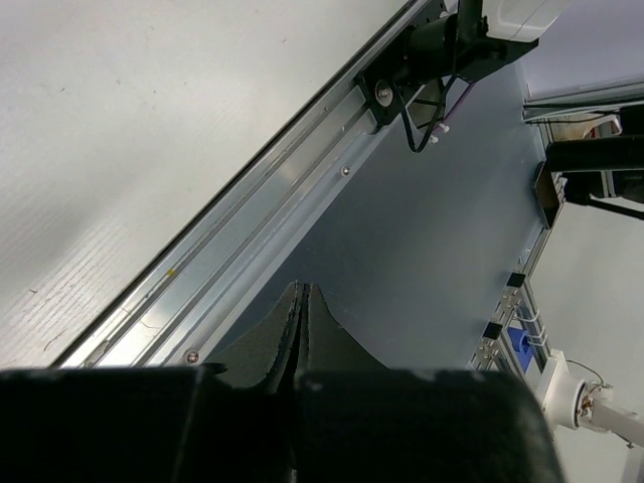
Operator: Is point (16, 349) at less than 60cm from the camera?
A) Yes B) No
Robot: A
Operator: Is point (312, 77) at less than 70cm from the camera?
A) Yes B) No
Robot: A
Operator: Is point (128, 124) at less than 58cm from the camera?
A) Yes B) No
Robot: A
Operator: Is point (366, 198) at less than 58cm from the camera?
A) No B) Yes
Robot: B
Operator: Is point (188, 185) at less than 58cm from the camera?
A) No B) Yes
Robot: B
